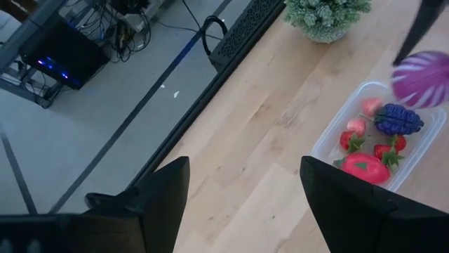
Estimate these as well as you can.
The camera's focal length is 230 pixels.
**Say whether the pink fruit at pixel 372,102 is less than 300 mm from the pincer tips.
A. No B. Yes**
A. No

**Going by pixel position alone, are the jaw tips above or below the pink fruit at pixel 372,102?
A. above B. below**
B. below

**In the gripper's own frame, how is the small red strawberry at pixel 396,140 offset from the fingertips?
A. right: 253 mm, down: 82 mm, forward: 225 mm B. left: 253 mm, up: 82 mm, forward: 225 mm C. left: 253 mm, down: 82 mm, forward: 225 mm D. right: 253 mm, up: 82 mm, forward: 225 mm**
A. right: 253 mm, down: 82 mm, forward: 225 mm

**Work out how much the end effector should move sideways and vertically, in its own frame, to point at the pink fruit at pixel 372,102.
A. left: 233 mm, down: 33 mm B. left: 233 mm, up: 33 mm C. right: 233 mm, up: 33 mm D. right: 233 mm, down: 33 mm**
D. right: 233 mm, down: 33 mm

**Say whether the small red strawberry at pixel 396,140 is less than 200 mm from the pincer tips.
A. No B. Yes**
A. No

